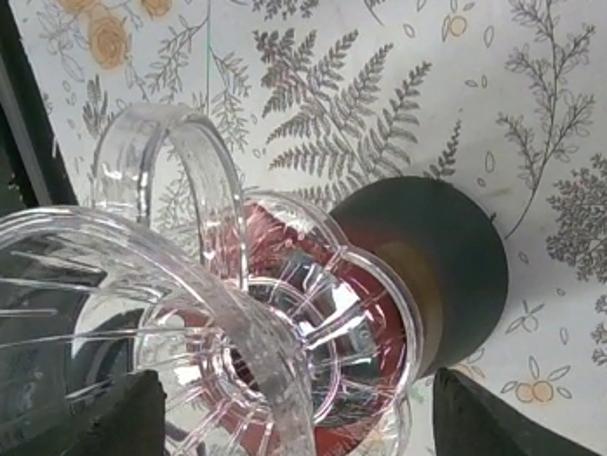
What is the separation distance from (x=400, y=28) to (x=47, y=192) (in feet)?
0.826

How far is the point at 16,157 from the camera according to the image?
0.436 metres

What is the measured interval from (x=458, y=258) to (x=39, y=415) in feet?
0.557

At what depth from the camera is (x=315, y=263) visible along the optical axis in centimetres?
19.7

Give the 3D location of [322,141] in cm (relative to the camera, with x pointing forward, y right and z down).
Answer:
(33.3, 0.9, -4.1)

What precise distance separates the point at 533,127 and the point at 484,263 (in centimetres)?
6.0

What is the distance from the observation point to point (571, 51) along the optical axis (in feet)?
0.911

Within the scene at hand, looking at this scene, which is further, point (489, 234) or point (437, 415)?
point (489, 234)

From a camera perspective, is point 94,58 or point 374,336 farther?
point 94,58

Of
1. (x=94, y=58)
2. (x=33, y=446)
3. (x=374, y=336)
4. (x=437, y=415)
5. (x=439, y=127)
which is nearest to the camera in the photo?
(x=33, y=446)

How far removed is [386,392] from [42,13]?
31.9 centimetres

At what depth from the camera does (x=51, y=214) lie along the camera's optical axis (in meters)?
0.137

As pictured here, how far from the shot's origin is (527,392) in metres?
0.303

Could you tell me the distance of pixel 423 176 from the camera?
312mm

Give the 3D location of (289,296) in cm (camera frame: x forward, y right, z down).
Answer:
(19.5, -0.4, 2.0)

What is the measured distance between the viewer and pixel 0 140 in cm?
43.4

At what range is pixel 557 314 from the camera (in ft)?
0.959

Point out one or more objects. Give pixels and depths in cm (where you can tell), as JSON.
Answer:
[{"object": "dripper", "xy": [293, 415]}, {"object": "dark stand", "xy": [432, 268], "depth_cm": 24.8}]
